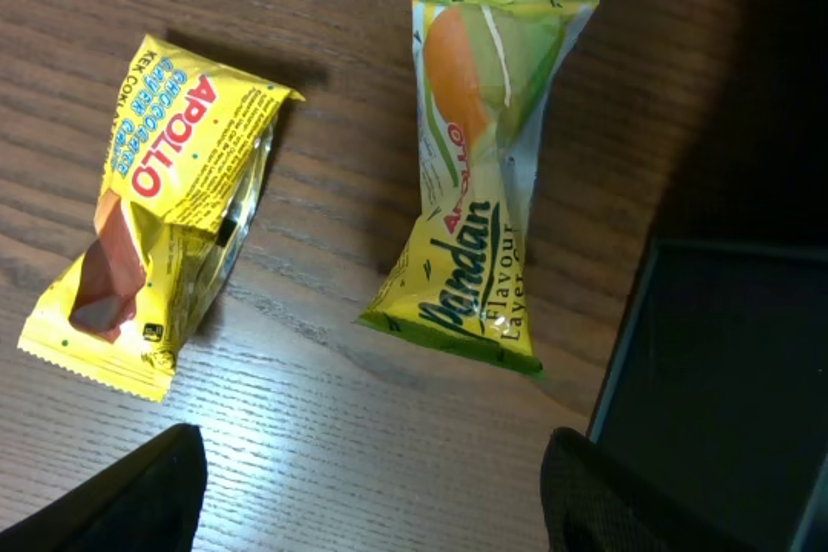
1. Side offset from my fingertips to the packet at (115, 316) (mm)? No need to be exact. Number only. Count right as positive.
-77
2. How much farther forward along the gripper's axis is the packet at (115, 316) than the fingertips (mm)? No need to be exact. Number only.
59
